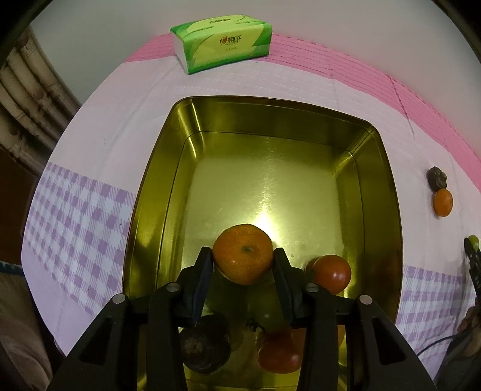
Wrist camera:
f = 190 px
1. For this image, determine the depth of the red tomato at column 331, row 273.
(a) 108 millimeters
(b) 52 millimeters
a
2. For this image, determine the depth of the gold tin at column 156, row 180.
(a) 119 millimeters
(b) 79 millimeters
a
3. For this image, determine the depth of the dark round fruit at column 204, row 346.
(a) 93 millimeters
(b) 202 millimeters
a
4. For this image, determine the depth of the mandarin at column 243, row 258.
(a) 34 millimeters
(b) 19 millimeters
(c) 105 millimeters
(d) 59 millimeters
c
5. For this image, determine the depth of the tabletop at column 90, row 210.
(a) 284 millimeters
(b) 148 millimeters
b
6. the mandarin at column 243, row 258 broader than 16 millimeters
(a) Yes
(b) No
a
